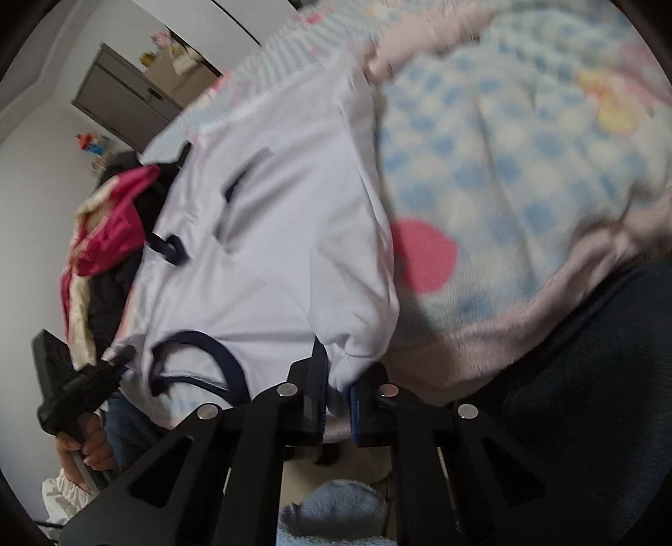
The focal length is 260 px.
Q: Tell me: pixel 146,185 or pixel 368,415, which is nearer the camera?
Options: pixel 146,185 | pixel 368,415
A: pixel 368,415
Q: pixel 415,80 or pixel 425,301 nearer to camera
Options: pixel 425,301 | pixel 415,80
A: pixel 425,301
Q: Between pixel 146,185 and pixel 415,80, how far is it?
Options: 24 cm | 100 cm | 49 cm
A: 49 cm
